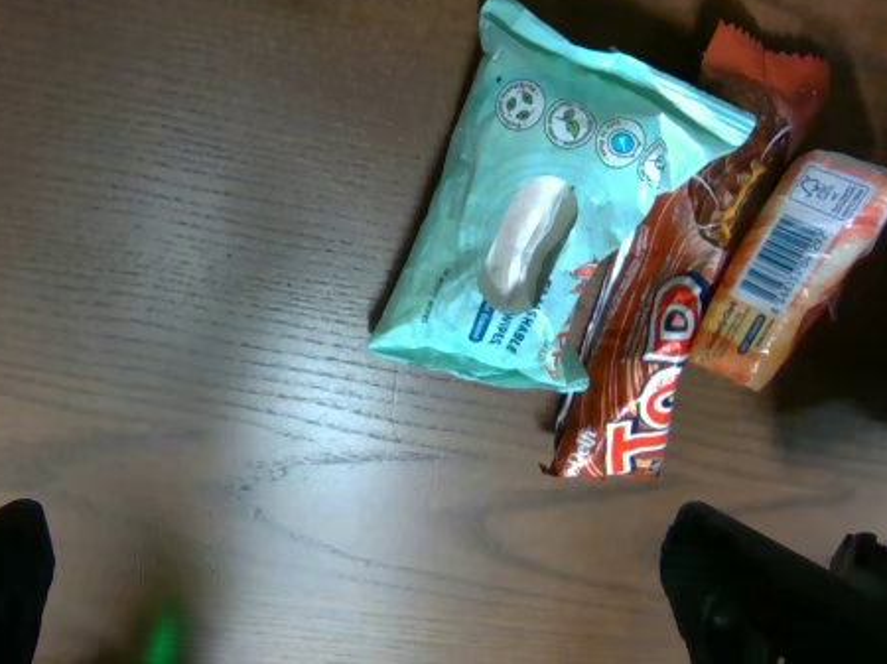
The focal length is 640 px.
### Along the gripper's pointing direction, would the teal packet at [584, 132] lie beyond a 5 cm advance? Reply YES or NO.
YES

### From the wrist camera's point of view, how high or low is the teal packet at [584, 132] relative to the gripper's aim (cm)? Leave out the unit. Count down as positive.
-3.8

### left or right to line up w/ the orange packet at [830, 207]?
right

### which way to nudge the arm for the teal packet at [584, 132], left or right
right

### How much do I need to move up or down, in my own frame, to center the gripper on the orange packet at [830, 207] (cm)? Leave out the unit. Use signs: + is down.
-1.4

